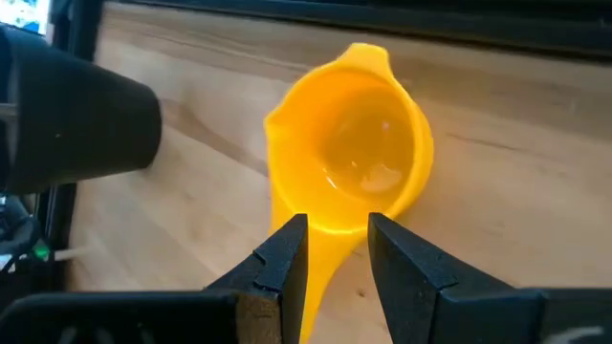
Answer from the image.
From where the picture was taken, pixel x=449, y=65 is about 142 millimetres away.
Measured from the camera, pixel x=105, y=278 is 344 millimetres away.
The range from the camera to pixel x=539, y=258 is 123 millimetres.
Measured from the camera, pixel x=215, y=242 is 237 millimetres away.
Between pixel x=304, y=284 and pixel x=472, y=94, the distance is 110 millimetres.
